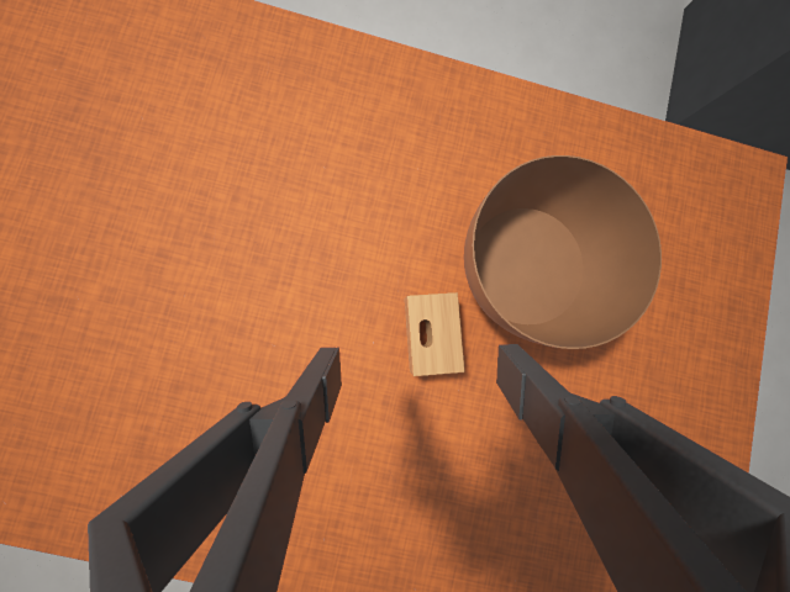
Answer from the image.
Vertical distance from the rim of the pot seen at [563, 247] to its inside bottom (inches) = 2.7
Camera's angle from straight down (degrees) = 7
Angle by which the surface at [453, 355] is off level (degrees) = 0
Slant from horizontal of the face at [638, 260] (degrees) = 84
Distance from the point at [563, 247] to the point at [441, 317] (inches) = 6.0
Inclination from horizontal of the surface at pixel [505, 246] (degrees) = 0
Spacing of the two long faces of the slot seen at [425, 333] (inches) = 0.4
